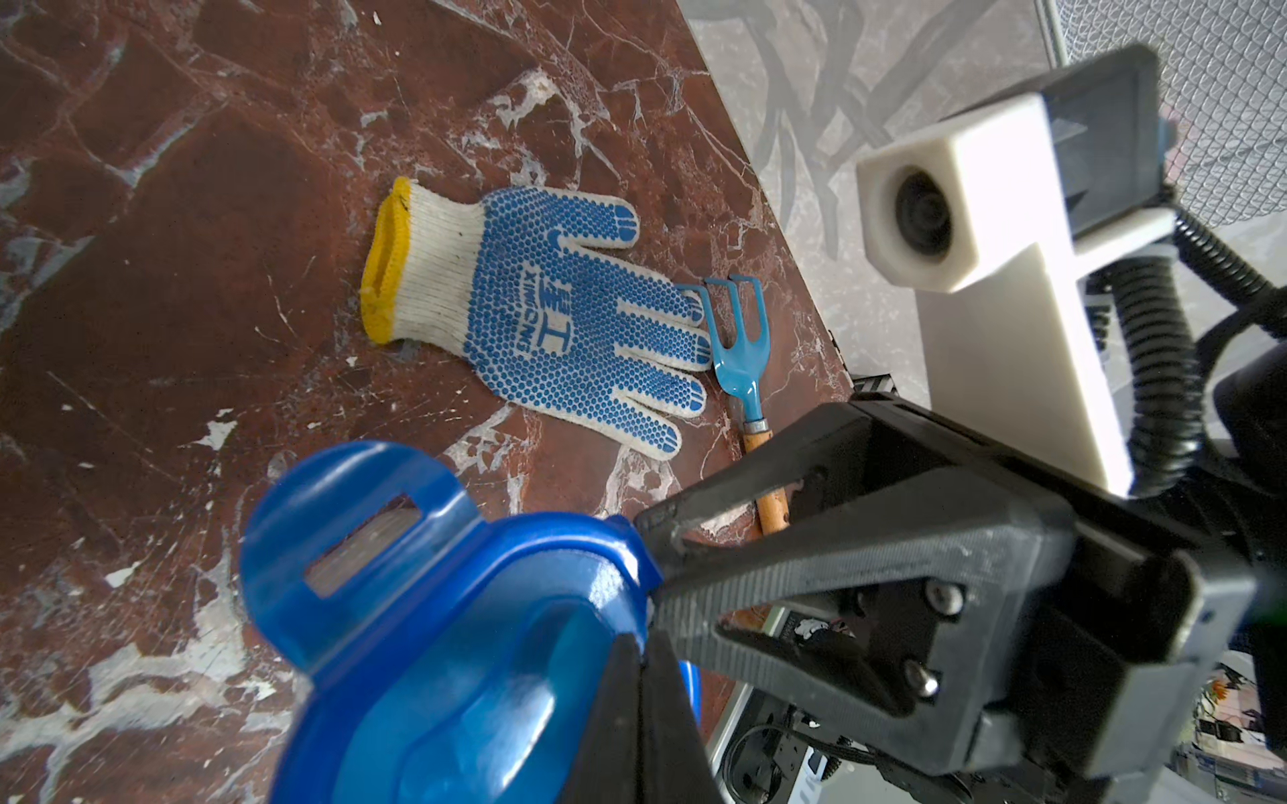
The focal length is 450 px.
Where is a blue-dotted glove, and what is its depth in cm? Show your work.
Pixel: (574, 330)
Endpoints: (376, 225), (710, 357)
Apparent size = √((710 - 376)² + (357 - 225)²) = 359 px
Physical size ≈ 21.7 cm
Distance = focal length · physical size / apparent size = 450 · 21.7 / 359 = 27.2 cm
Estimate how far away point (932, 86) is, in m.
0.365
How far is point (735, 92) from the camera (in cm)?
45.3
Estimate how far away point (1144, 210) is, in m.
0.092
